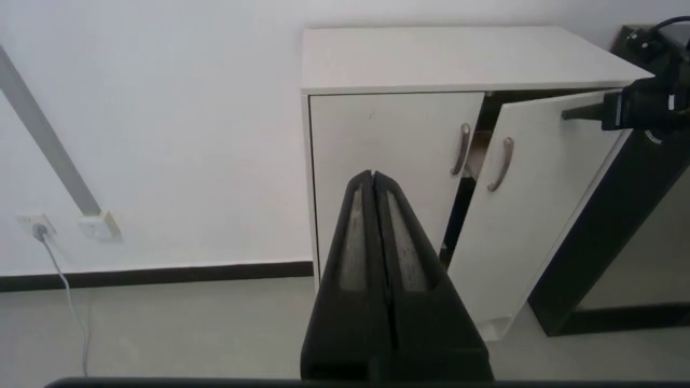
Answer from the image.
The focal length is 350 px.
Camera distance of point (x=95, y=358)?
1058 millimetres.
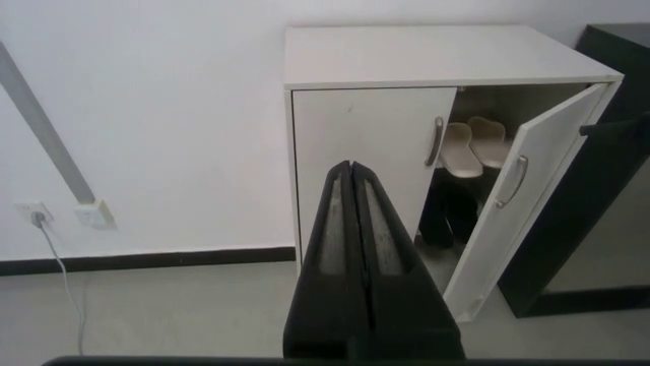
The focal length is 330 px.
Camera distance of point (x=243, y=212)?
1101 millimetres.
